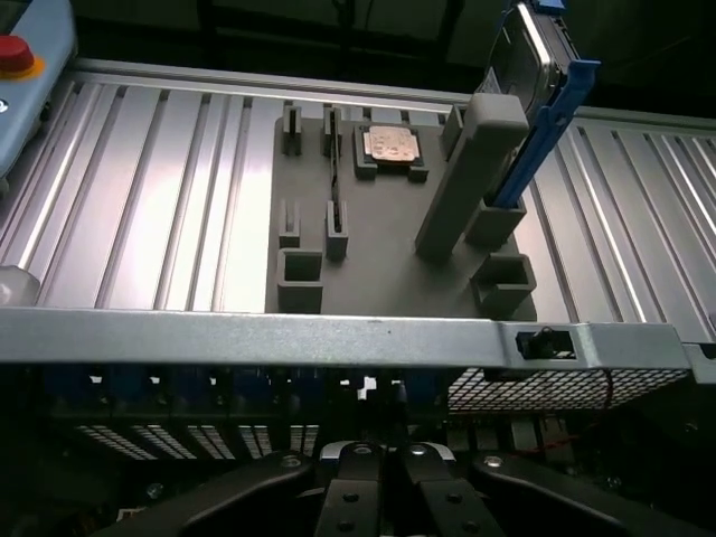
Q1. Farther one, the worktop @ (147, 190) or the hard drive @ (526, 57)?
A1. the worktop

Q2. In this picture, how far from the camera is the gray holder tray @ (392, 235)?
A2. 0.375 metres

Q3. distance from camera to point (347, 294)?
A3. 0.338 metres

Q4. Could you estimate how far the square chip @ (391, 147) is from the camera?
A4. 0.407 metres

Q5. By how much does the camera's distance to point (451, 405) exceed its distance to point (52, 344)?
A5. 0.102 metres

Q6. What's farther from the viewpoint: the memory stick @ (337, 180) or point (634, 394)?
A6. the memory stick @ (337, 180)

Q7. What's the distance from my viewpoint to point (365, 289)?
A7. 0.343 metres

